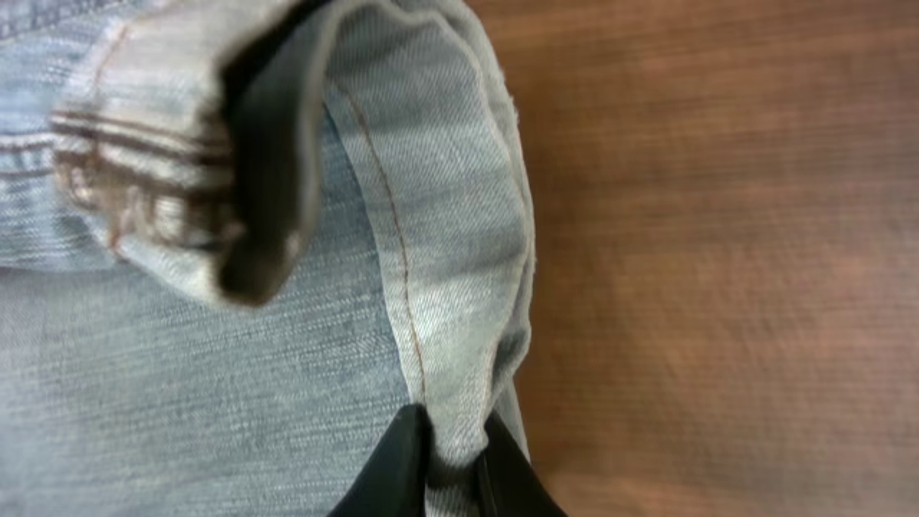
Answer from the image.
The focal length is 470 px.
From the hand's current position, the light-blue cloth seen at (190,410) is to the left.
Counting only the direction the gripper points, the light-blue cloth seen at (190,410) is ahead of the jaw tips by 2.0 centimeters.
